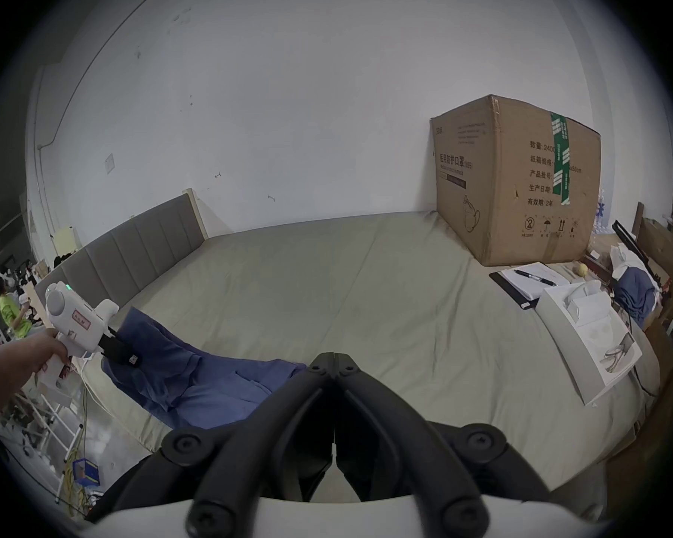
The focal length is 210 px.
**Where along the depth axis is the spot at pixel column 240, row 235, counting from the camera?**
118.8 cm

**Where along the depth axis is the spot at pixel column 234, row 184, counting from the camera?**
114.0 cm

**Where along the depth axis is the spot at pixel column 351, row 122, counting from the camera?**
90.2 cm

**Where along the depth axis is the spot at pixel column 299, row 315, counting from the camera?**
50.0 cm

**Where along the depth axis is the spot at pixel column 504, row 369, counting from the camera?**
27.5 cm

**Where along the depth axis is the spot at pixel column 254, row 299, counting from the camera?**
58.3 cm

